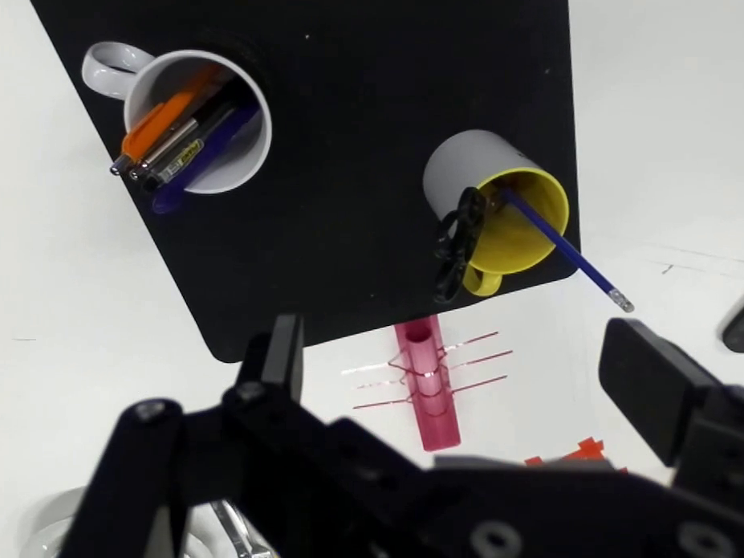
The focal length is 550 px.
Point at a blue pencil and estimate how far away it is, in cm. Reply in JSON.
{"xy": [509, 195], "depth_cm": 41.3}
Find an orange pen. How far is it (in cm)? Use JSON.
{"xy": [160, 119], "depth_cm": 34.3}
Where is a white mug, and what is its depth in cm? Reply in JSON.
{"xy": [120, 79], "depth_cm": 33.5}
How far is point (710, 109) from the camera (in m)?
0.452
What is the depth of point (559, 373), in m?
0.589
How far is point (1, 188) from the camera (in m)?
0.452
